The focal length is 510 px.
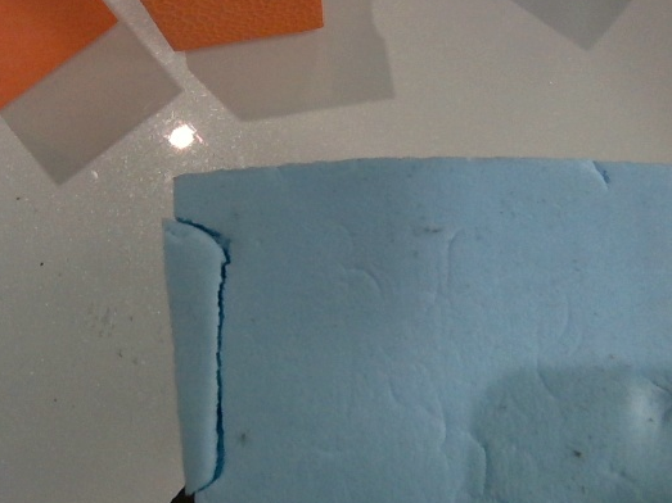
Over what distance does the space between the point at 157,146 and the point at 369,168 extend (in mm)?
156

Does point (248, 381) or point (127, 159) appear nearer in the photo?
point (248, 381)

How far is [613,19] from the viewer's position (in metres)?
0.201

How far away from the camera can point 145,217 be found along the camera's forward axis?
0.193 metres

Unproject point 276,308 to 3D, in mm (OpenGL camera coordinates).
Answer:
(-7, -7, -61)

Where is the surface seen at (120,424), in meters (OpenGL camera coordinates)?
(-0.076, -0.061, -0.182)

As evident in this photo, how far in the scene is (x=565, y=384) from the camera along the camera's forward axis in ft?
0.197

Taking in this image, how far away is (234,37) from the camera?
193mm

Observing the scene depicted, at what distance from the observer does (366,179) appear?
0.201ft

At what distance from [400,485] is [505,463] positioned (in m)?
0.012

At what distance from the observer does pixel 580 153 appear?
0.194 meters

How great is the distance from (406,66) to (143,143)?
0.349 feet

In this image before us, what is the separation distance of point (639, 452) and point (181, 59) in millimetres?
198

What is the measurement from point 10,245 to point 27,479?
8.4cm

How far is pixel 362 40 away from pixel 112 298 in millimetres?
137

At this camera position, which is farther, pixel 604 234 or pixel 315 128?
pixel 315 128

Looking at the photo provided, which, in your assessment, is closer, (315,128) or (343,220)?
(343,220)

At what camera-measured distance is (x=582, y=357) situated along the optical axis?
0.198ft

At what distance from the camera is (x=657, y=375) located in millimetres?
60

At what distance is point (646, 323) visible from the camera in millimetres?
61

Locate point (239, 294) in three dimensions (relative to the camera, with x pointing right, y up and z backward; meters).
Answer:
(-0.012, -0.005, -0.062)
